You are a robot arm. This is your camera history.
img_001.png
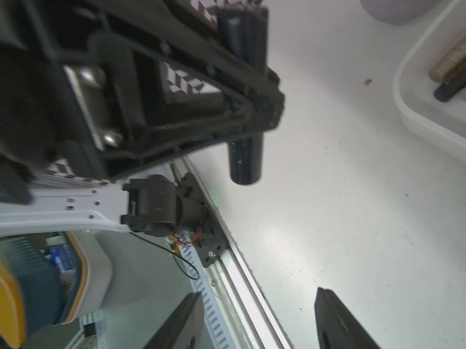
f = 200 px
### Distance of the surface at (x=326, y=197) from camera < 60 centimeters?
yes

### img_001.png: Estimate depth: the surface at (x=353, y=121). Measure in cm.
It's about 29 centimeters away.

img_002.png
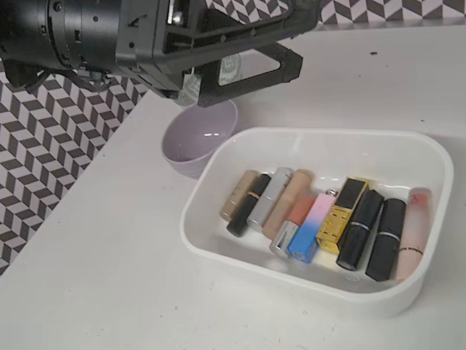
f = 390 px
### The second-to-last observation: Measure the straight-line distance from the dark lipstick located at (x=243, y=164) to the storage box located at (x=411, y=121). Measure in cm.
Straight line: 21 centimeters.

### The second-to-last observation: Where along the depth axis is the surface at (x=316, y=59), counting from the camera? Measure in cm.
Approximately 35 centimeters.

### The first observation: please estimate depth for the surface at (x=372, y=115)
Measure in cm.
Looks like 28 centimeters.

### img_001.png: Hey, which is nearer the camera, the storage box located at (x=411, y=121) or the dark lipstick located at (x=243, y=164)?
The dark lipstick, by the look of it.

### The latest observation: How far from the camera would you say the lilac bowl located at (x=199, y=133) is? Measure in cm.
Roughly 59 centimeters.

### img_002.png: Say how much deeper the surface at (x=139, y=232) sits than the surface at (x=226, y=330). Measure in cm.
Roughly 13 centimeters.

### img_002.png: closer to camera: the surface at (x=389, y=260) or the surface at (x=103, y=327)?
The surface at (x=389, y=260) is in front.

